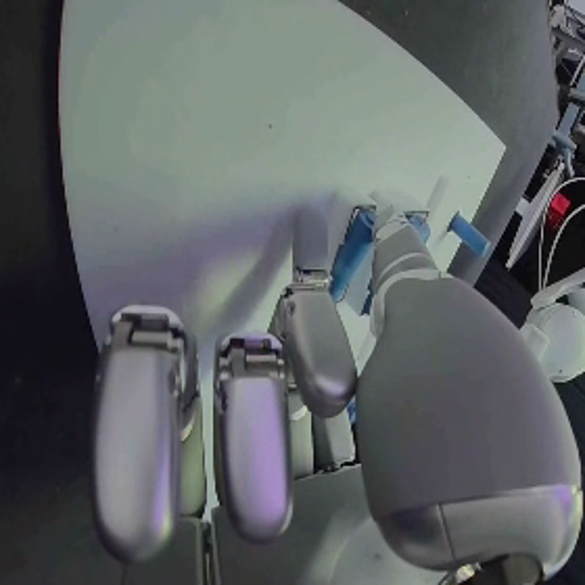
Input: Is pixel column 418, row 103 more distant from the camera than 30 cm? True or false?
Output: false
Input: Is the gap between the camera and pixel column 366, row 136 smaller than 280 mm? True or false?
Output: true
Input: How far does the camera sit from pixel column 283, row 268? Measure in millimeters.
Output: 141 mm
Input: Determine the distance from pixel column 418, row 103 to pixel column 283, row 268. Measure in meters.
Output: 0.105 m
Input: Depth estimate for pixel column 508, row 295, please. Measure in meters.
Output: 1.744 m
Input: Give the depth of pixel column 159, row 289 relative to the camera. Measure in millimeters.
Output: 103 mm
